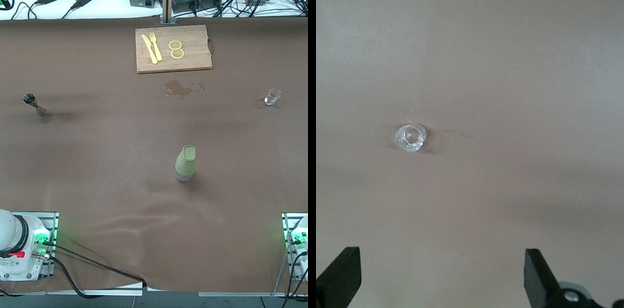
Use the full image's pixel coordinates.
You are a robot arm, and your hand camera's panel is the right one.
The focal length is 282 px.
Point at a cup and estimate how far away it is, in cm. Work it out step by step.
Location: (410, 138)
Edge pixels: (394, 137), (426, 137)
Size in the image = 426 - 394 = 32 px
Real size: about 6.4 cm
Depth = focal length * real size / size in the image = 282 * 6.4 / 32 = 56.4 cm
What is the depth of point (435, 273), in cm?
62.3
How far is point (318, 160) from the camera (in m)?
0.57
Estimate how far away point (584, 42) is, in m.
0.51
